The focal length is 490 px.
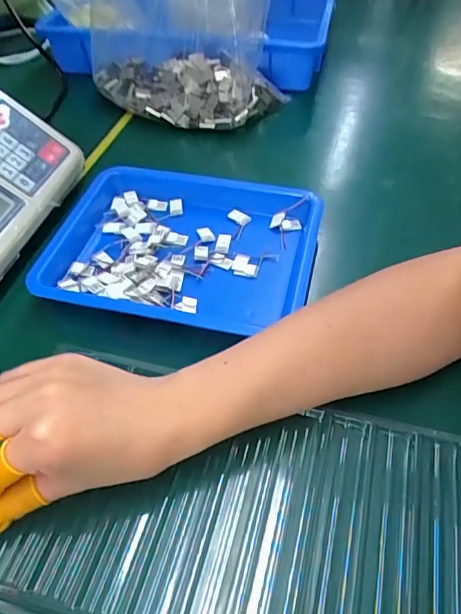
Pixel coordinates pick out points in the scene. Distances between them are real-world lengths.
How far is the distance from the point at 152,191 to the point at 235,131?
0.146 meters

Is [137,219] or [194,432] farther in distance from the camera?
[137,219]

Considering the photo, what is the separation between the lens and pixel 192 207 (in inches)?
18.49

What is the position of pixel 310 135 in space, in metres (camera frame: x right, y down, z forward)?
(0.090, -0.193, 0.555)

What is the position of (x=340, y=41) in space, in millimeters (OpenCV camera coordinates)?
(172, -417, 772)

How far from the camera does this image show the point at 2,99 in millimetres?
456

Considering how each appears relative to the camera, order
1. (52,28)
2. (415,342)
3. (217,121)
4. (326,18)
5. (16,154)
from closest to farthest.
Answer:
(415,342) → (16,154) → (217,121) → (52,28) → (326,18)

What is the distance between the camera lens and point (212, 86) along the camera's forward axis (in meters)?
0.565

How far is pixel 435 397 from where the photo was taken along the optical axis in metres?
0.335

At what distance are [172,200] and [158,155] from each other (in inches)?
5.73

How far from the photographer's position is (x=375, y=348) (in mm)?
308

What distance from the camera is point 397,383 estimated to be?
330mm

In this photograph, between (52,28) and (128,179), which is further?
(52,28)

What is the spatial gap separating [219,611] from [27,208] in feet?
1.109

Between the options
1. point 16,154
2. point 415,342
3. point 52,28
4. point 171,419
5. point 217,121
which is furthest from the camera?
point 52,28

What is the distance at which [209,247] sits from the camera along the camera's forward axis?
433mm

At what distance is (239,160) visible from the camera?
22.19 inches

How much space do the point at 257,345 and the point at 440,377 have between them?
0.134 m

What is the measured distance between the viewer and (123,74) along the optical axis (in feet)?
1.985

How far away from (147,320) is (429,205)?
0.976ft

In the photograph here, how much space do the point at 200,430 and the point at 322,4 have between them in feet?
2.334

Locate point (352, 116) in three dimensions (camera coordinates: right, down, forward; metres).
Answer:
(0.142, -0.222, 0.574)

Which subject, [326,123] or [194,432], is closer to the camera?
[194,432]
